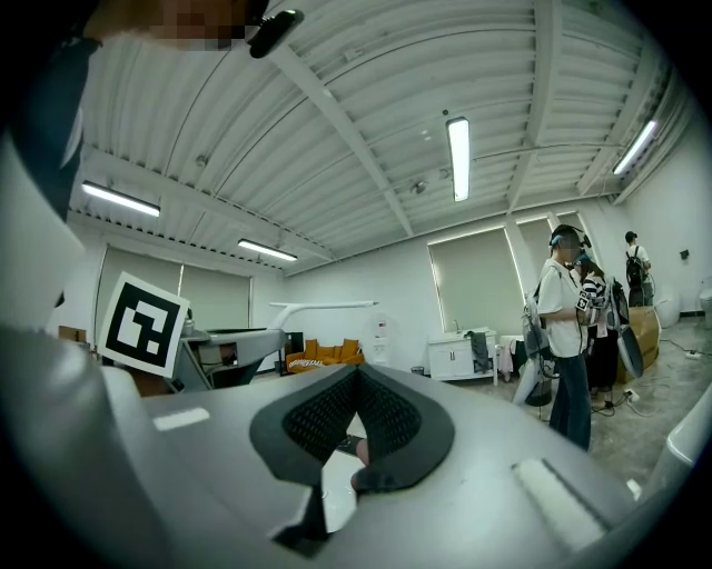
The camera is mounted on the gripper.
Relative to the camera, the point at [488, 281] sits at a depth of 95.0 inches.
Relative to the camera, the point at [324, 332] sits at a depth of 145.2 inches.
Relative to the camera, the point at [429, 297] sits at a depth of 110.8 inches.
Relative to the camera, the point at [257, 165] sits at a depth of 54.2 inches.
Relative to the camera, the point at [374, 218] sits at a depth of 104.6 inches.
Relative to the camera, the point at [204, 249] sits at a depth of 108.1 inches.
